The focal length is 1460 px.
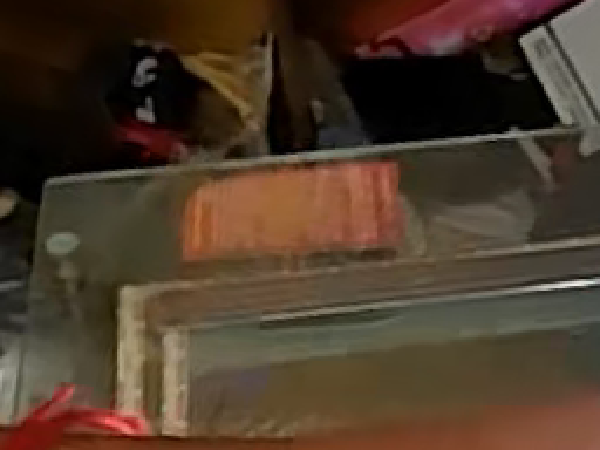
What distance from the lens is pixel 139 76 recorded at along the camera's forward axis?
2055 millimetres

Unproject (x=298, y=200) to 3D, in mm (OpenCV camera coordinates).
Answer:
(0, -16, 966)

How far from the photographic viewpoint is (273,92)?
2013 millimetres

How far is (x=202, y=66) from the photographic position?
2.107 m

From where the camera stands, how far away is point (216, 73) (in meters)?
2.095

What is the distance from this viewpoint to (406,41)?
2124mm

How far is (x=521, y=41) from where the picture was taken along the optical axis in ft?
6.976

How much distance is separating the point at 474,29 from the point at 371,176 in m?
1.217

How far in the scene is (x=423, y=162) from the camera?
74.93 inches

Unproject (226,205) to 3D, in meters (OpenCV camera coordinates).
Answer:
(-0.048, -0.013, 0.972)

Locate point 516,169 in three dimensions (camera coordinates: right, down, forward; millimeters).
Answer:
(285, -73, 1900)

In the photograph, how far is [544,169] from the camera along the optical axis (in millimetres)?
1897

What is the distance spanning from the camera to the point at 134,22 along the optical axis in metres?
2.363
